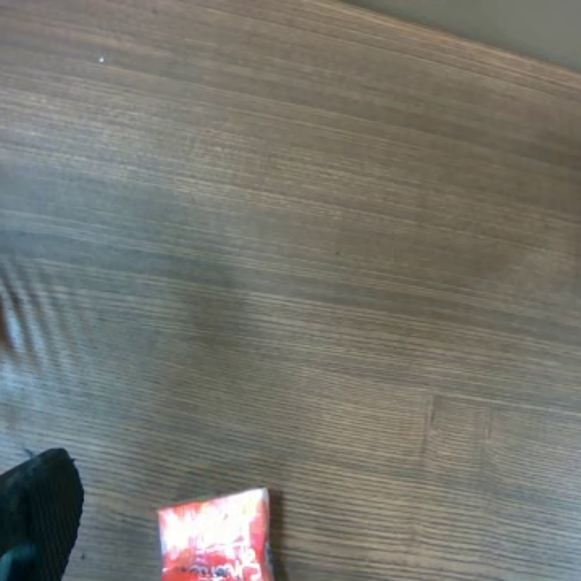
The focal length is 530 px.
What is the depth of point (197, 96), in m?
0.35
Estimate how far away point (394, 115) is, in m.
0.38
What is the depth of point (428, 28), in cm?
40.9
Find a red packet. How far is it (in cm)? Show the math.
Pixel: (215, 530)
Edges: (159, 539), (267, 534)
Apparent size = sqrt((267 - 159)^2 + (539 - 534)^2) = 108 px
Physical size ≈ 4.9 cm
Distance from the camera = focal length * physical size / apparent size = 530 * 4.9 / 108 = 24.0 cm
